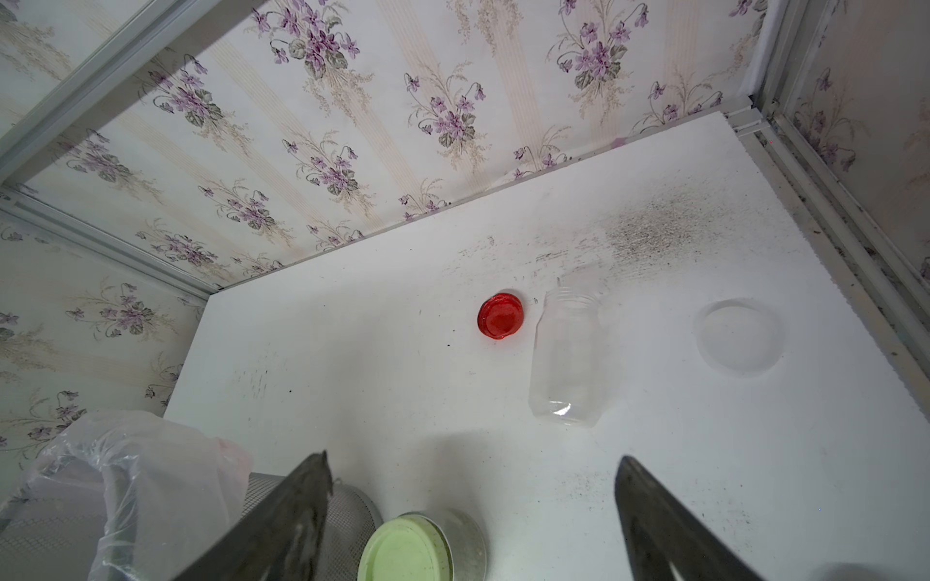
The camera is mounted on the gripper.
Prompt: Does nudging the pale green lid near (405, 553) on its right side, as the camera sees it, move it closer or farther, relative to the jar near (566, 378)?
Response: farther

Prompt: If this image were mirrored top-to-bottom, would the pale green lid near (405, 553) then be to the right or left of the jar?
Response: left

Prompt: Discarding the one that sits higher in the picture, which of the pale green lid near (405, 553) or the red lid near (502, 309) is kept?
Response: the pale green lid

Prompt: If the red lid near (502, 309) is ranked as more distant from the camera than the pale green lid near (405, 553), is that ranking correct or wrong?
Response: correct

Prompt: If a perception system reported the red lid near (502, 309)'s side relative to the gripper in the camera view with left and right swapped by a bug, which side would it report, left or right?
Response: left

Prompt: A rangefinder aimed at the pale green lid near (405, 553) accidentally measured the red lid near (502, 309) instead. Is the resulting reading for the pale green lid near (405, 553) too low or too high?
Response: too high

